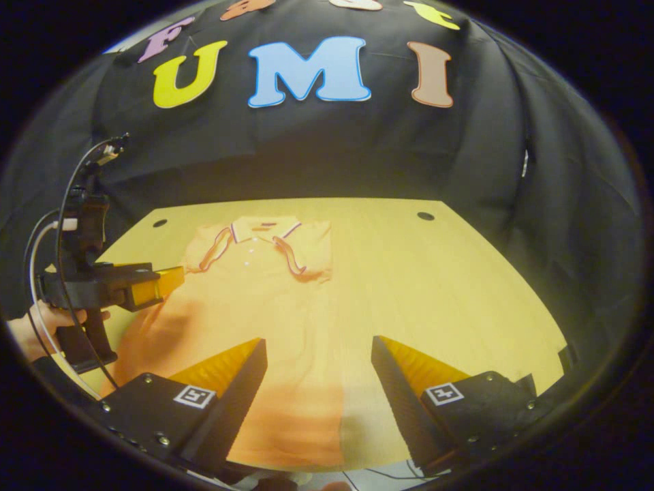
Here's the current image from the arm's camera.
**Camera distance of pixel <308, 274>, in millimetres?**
Approximately 365 mm.

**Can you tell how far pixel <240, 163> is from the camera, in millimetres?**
Approximately 595 mm.

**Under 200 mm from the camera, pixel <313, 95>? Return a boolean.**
False

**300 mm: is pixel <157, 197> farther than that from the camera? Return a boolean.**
True

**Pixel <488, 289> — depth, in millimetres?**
Approximately 331 mm.

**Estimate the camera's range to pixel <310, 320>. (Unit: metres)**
Approximately 0.294 m.

